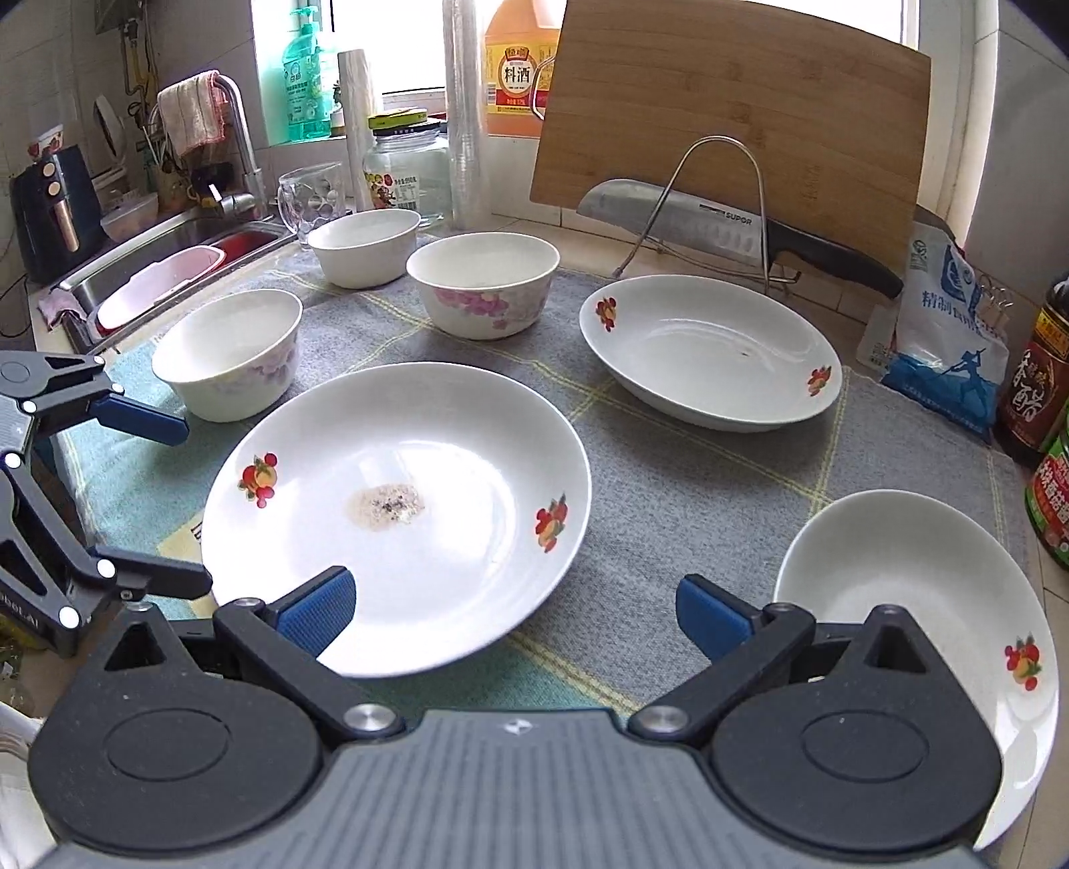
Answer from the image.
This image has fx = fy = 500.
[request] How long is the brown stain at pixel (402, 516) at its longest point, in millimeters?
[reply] 36 mm
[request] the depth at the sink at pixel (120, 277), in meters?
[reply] 0.766 m
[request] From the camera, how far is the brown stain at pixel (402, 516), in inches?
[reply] 9.0 in
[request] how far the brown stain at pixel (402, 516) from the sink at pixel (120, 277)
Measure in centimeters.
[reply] 105.2 cm
